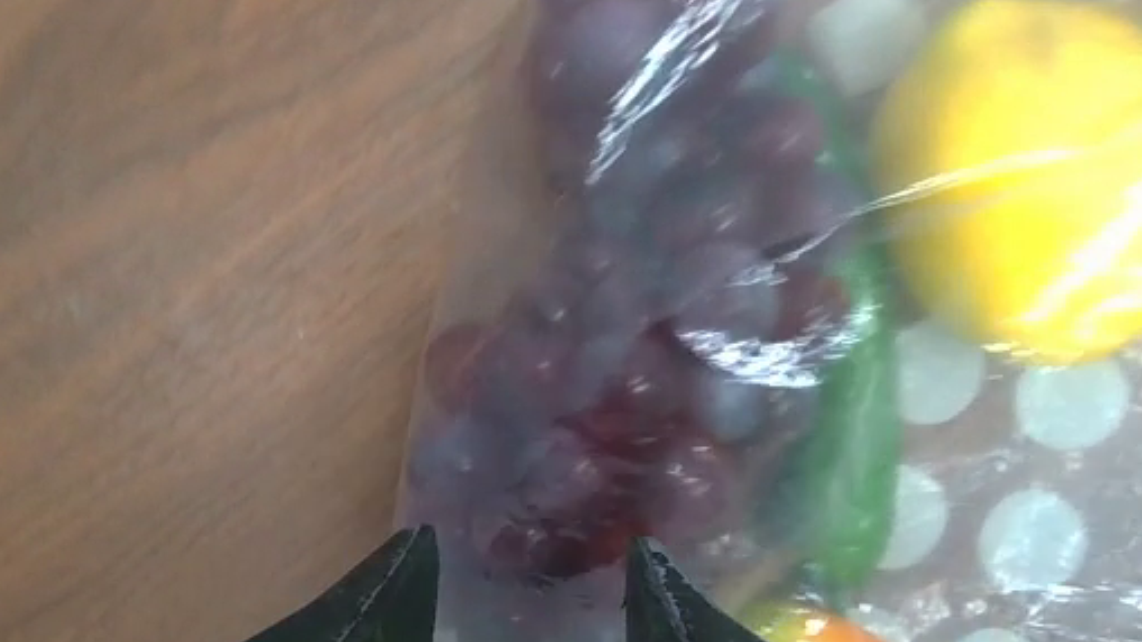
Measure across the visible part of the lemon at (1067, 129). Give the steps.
Actual size ≈ 7.2 cm
Opposite edges: (966, 333), (1123, 18)
Size in pixels = √((1123 - 966)² + (333 - 18)²) = 352 px
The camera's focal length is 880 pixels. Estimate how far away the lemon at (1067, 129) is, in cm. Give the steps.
Depth = focal length · actual size / size in pixels = 880 · 7.2 / 352 = 18.0 cm
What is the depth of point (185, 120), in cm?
20.2
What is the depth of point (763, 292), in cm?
17.1
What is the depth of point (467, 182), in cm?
21.3
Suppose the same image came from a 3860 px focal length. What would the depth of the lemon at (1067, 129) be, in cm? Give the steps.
Depth = focal length · actual size / size in pixels = 3860 · 7.2 / 352 = 79.0 cm
